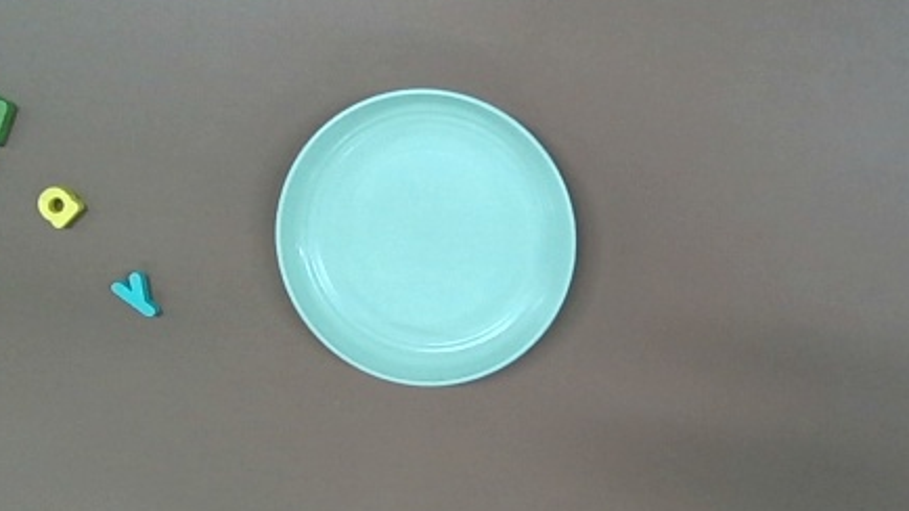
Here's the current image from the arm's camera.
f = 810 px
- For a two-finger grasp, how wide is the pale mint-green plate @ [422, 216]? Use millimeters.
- Around 198 millimeters
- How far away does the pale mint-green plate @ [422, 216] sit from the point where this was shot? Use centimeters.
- Around 55.3 centimeters
